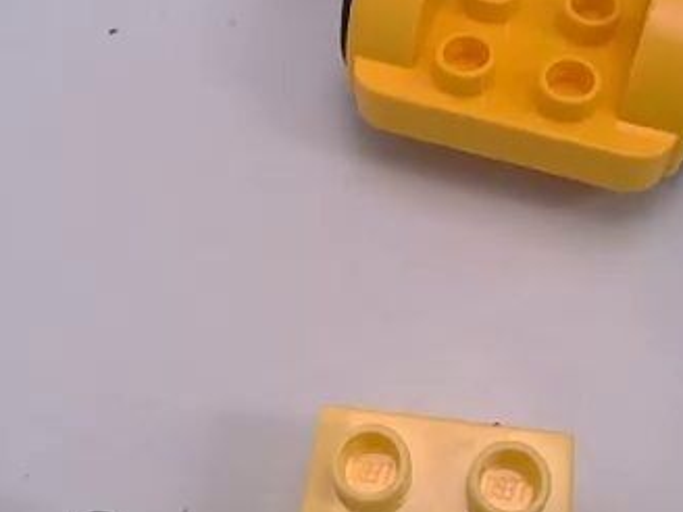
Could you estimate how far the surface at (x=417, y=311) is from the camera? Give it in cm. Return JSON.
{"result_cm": 12.8}
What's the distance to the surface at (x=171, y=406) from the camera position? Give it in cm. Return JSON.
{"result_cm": 12.4}
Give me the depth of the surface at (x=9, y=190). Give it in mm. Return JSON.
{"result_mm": 146}
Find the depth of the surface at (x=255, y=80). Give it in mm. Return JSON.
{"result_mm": 154}
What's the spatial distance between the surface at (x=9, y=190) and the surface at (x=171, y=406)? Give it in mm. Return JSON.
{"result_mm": 52}
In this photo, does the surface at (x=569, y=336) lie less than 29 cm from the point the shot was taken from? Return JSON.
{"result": true}
